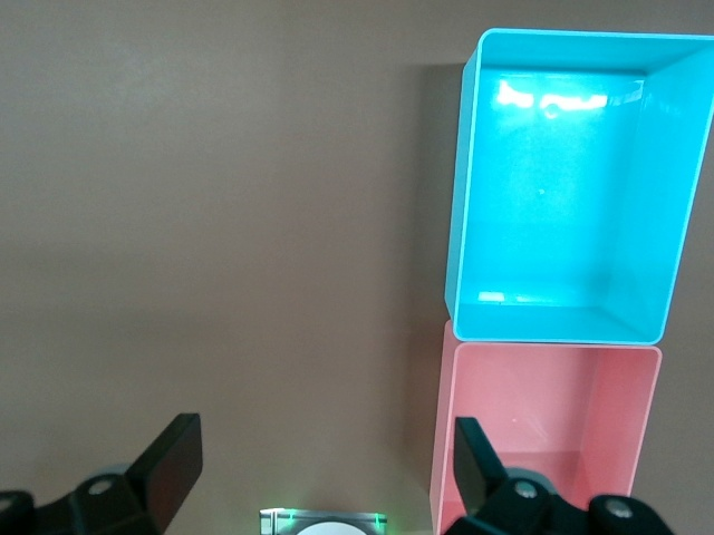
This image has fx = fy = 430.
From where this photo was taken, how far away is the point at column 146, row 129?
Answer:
518mm
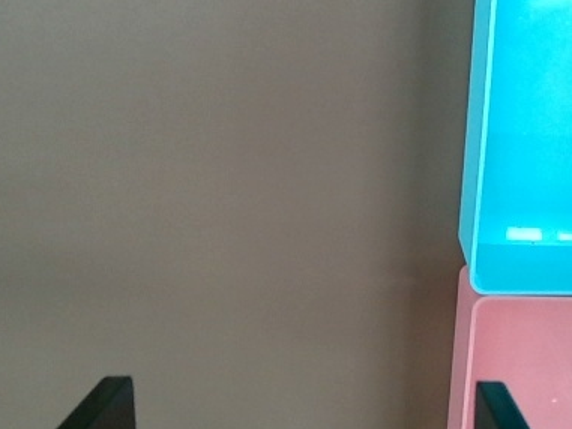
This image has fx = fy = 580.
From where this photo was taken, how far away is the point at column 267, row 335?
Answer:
616mm
